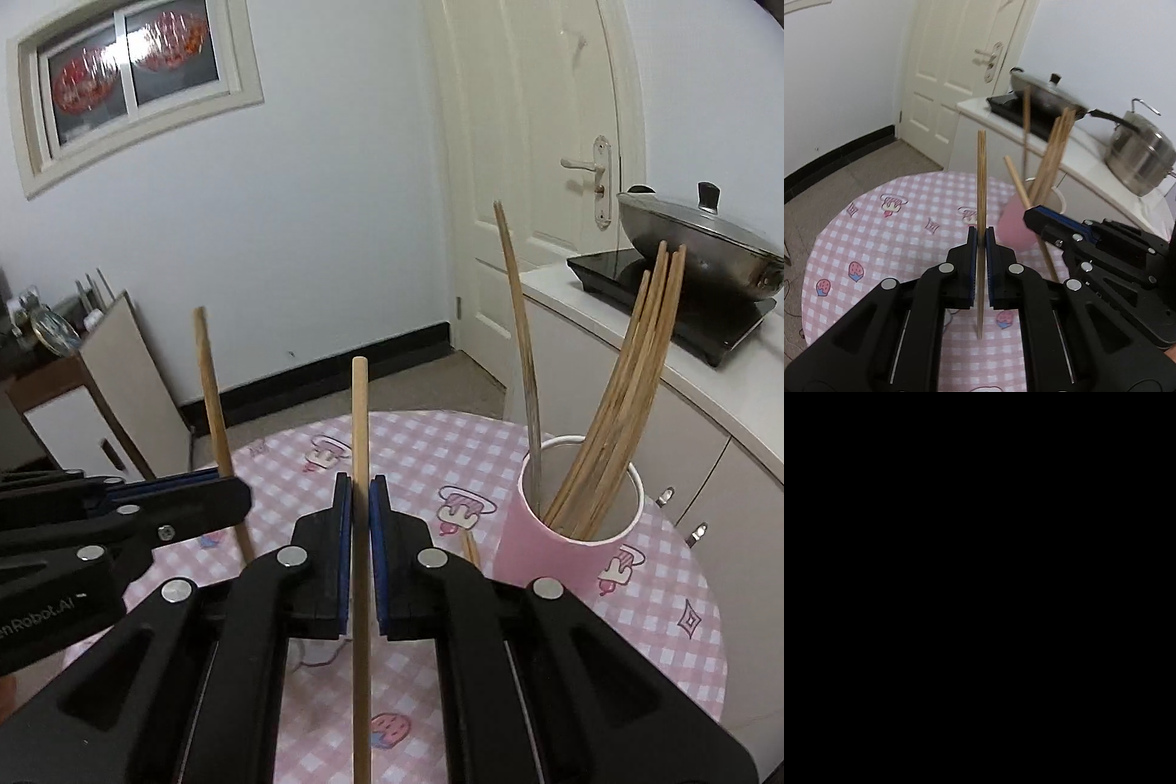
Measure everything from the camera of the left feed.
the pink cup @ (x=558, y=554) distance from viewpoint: 17cm.
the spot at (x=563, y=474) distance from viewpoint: 22cm.
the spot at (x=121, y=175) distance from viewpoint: 93cm.
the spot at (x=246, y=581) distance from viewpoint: 7cm.
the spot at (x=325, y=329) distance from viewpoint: 163cm.
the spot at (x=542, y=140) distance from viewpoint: 85cm.
